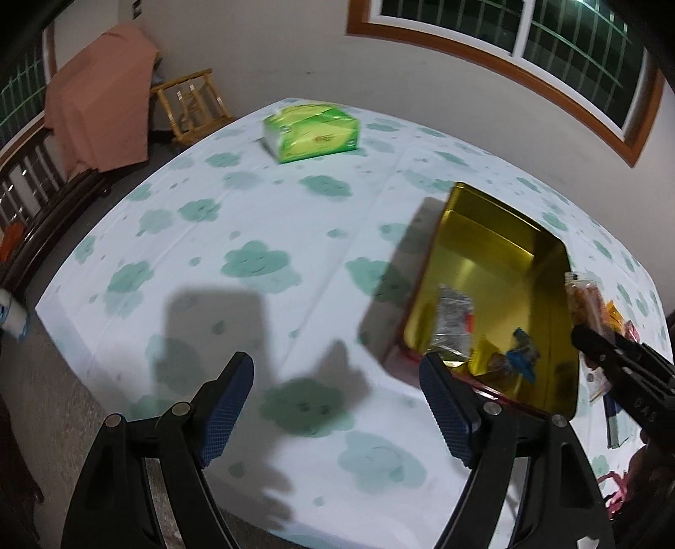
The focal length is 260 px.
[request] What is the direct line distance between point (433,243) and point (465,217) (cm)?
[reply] 13.7
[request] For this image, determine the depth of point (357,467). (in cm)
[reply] 15.1
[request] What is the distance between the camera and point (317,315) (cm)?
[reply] 21.7
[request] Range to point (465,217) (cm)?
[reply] 29.9
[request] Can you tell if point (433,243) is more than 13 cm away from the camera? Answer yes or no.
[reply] Yes
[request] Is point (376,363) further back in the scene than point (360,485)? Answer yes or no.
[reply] Yes
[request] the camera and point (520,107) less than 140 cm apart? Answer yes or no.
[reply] Yes
